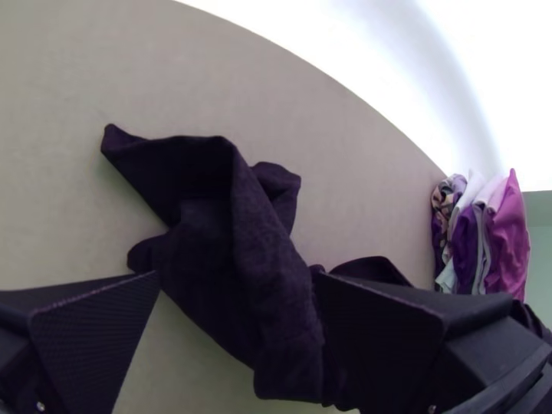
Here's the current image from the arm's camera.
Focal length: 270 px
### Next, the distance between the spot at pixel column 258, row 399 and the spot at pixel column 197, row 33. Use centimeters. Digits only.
39.1

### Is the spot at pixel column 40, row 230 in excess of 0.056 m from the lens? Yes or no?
Yes.

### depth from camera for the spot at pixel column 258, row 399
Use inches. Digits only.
9.3

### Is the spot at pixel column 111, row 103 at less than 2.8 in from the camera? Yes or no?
No.

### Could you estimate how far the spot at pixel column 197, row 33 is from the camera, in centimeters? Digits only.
21.3

